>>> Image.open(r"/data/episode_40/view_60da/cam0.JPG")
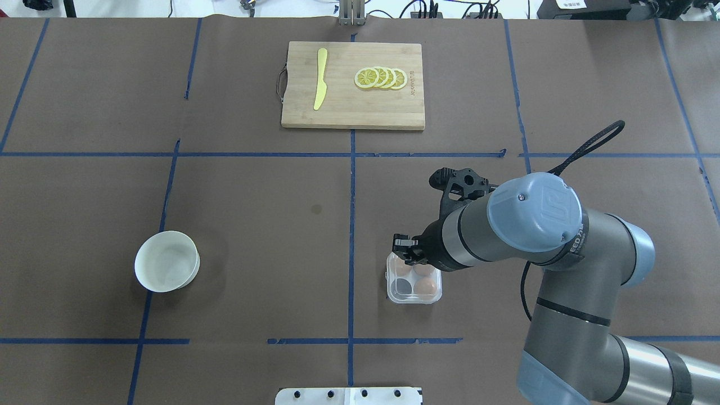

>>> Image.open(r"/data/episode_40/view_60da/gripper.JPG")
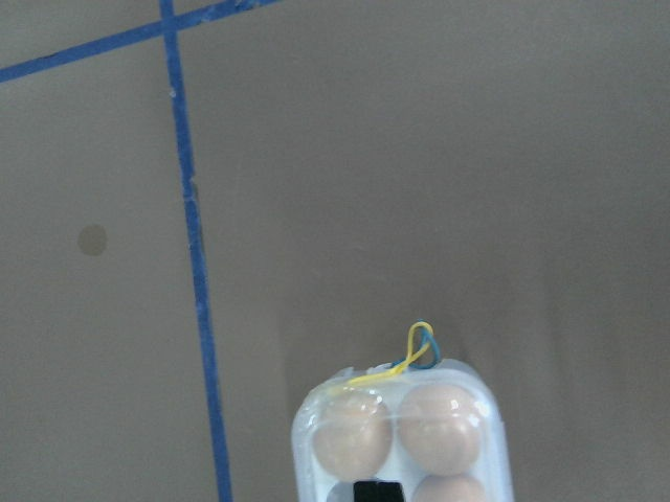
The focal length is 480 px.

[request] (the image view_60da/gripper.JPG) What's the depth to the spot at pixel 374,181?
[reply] Somewhere near 28.9 cm.
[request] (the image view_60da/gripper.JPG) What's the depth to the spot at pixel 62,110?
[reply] 34.0 cm, roughly.
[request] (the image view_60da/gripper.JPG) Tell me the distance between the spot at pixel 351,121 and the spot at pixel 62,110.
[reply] Close to 20.8 cm.
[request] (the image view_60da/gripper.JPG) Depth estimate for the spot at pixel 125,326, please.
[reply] Estimated at 32.8 cm.
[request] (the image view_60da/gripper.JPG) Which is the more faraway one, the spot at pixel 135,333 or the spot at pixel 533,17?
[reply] The spot at pixel 135,333, by depth.
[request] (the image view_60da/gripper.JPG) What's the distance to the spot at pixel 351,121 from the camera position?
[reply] Around 29.2 cm.
